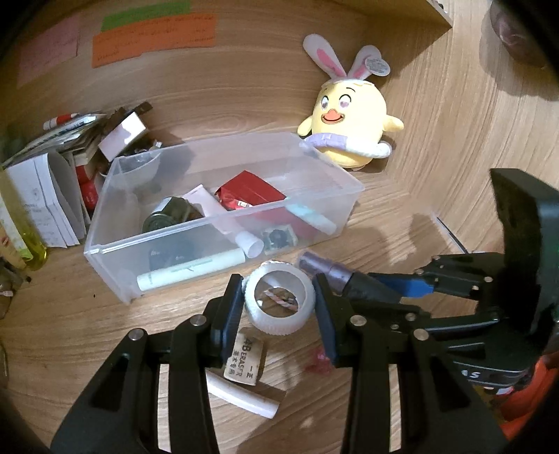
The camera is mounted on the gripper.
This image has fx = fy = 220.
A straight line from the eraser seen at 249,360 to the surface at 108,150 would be 31 centimetres long.
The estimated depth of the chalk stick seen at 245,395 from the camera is 11 centimetres.
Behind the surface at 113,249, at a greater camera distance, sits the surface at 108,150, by 10 centimetres.
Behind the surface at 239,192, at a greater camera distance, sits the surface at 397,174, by 13 centimetres.
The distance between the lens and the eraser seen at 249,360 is 13 centimetres.
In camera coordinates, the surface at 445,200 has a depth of 30 centimetres.
